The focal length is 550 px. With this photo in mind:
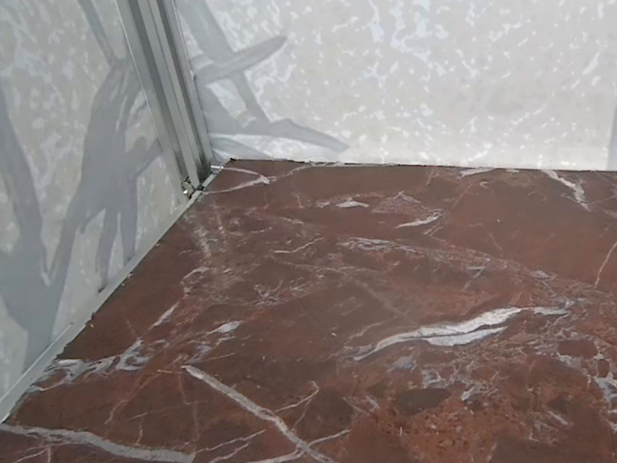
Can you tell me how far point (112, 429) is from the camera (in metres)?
0.284

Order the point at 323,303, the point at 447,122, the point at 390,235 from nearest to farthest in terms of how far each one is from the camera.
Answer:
the point at 323,303
the point at 390,235
the point at 447,122

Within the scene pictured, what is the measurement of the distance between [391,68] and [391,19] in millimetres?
38

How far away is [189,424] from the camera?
0.278m

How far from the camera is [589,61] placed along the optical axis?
1.336 feet

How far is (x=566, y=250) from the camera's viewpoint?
33.4cm

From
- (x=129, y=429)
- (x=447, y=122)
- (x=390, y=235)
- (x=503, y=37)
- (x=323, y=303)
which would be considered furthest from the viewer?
(x=447, y=122)

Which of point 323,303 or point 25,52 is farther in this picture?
point 25,52

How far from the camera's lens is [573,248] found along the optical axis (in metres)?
0.335

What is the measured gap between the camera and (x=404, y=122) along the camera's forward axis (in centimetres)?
48.5

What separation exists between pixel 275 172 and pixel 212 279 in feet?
0.452

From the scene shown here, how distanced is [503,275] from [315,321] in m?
0.118

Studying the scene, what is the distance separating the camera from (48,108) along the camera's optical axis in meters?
0.421

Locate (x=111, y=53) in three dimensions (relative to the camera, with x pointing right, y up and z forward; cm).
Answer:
(-14.8, 12.9, 47.3)

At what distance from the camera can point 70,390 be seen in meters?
0.312

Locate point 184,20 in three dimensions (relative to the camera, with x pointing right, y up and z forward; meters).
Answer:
(-0.098, 0.165, 0.499)

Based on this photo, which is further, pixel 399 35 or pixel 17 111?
pixel 399 35

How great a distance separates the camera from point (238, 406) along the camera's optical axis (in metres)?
0.280

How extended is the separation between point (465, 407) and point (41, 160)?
32.6 centimetres

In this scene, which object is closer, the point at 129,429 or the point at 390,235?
the point at 129,429

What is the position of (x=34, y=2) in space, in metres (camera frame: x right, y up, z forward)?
(-0.174, 0.140, 0.408)

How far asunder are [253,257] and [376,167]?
139 mm
